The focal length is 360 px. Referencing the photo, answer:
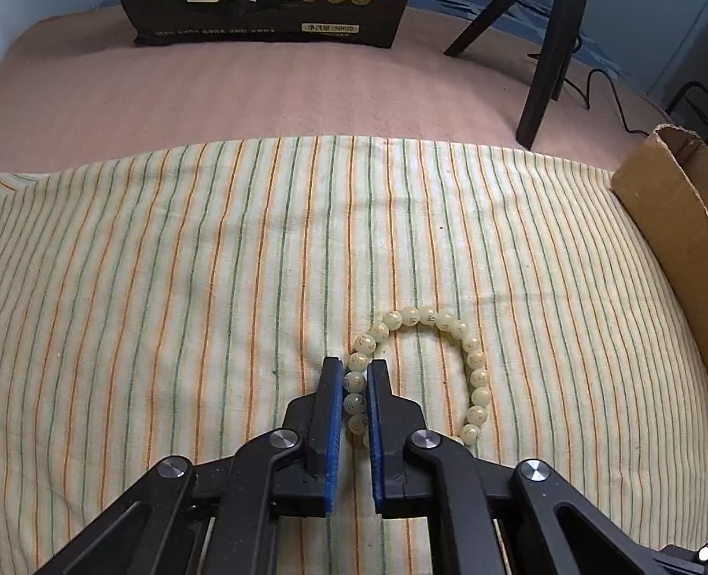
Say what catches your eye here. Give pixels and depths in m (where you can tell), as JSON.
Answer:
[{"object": "yellow striped cloth", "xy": [119, 290], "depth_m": 0.124}, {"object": "pale cream bead bracelet", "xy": [473, 359]}, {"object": "tripod", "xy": [553, 30], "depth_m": 0.171}]

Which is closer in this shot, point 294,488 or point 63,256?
point 294,488

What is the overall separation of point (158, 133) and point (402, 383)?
7.20 inches

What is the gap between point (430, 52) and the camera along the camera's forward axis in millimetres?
267

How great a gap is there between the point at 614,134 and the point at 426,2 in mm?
322

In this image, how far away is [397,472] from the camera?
0.240ft

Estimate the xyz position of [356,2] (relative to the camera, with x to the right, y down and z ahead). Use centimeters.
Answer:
(0.2, -21.9, 21.0)

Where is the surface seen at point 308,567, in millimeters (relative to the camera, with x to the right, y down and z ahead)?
(-15, 95, 93)

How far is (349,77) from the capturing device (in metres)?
0.220

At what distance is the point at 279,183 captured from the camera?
0.524ft

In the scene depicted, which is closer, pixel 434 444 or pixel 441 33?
pixel 434 444

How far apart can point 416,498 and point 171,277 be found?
11.9 cm

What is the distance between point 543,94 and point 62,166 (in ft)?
1.047

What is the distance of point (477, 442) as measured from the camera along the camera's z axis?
12.2 cm

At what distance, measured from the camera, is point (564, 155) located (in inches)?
8.99

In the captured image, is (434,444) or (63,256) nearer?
(434,444)

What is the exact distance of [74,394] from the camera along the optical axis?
0.333 feet

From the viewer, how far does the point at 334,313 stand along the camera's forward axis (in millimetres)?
137
